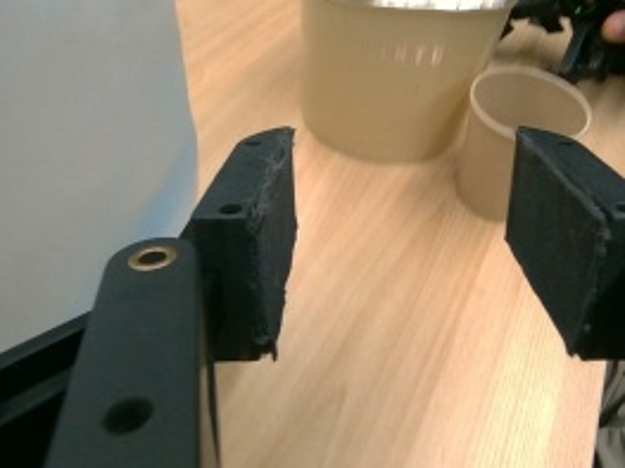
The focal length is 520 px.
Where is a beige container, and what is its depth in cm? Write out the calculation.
Location: (395, 46)
Edge pixels: (305, 33), (500, 33)
Size in the image = 500 - 305 = 195 px
Real size ~ 12.3 cm
Depth = focal length * real size / size in the image = 520 * 12.3 / 195 = 32.8 cm
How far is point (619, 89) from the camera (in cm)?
48.4
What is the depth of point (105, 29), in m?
0.13
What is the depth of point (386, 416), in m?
0.26
